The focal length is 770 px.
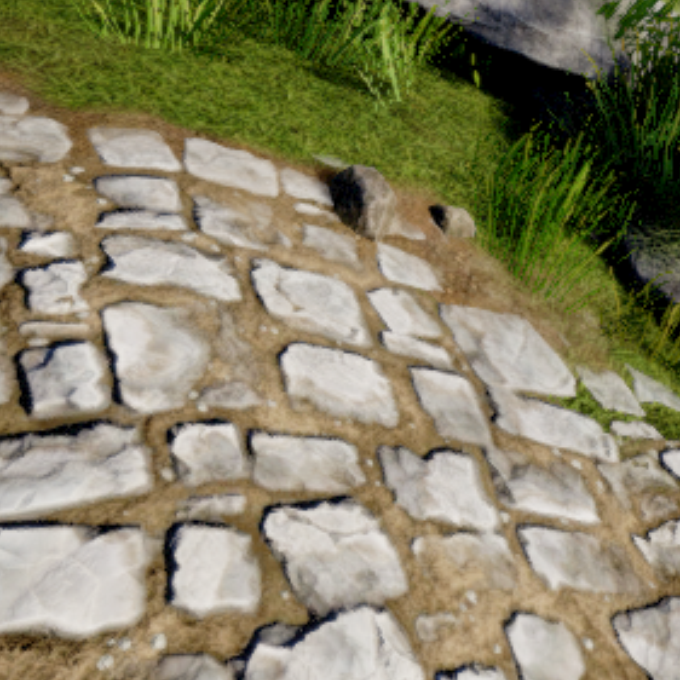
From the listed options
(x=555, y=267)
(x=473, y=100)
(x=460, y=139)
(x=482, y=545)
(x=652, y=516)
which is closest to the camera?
(x=482, y=545)

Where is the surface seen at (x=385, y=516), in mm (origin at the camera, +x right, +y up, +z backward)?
(118, -381, -1890)

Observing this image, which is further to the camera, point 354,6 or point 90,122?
point 354,6

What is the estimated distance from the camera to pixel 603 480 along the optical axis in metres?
2.44

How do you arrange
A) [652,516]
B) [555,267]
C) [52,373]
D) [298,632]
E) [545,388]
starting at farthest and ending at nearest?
[555,267]
[545,388]
[652,516]
[52,373]
[298,632]

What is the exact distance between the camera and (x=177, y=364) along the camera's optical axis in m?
1.95

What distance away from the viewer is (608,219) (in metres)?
3.79

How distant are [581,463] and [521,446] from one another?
24 centimetres

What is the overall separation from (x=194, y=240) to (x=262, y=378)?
21.3 inches

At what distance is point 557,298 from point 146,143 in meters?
1.75

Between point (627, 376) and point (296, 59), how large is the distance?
2.14 metres

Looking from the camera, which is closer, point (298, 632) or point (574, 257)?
point (298, 632)

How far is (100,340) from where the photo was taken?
1.94m

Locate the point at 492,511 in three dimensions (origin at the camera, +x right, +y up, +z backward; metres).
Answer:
(0.40, -0.42, -2.08)

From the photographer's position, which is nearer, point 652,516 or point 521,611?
point 521,611

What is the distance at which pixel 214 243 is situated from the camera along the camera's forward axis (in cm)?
238

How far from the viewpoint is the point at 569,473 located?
7.78 ft

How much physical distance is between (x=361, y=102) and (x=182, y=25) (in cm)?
86

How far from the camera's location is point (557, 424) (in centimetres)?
253

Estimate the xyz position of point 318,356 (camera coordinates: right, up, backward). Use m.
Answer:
(-0.05, -0.03, -2.21)

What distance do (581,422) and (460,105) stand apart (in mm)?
2122

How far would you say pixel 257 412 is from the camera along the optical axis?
1946 millimetres

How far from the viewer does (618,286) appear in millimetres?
3642
